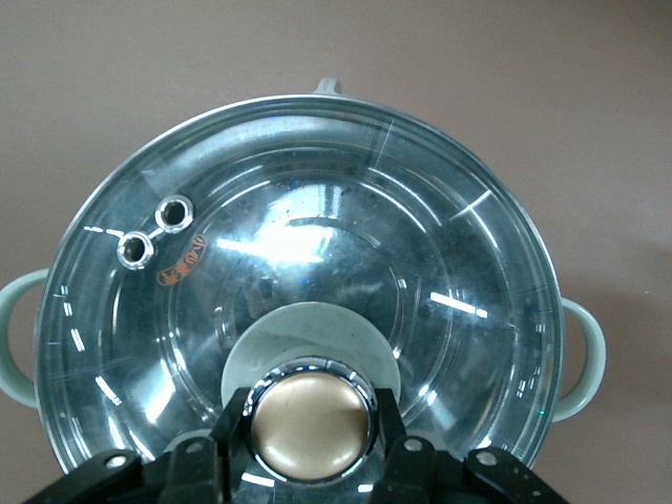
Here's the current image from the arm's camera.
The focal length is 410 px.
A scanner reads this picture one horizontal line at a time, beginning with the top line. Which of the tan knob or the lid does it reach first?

the lid

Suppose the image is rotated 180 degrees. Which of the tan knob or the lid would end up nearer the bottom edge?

the lid

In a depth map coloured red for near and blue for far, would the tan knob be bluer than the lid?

no

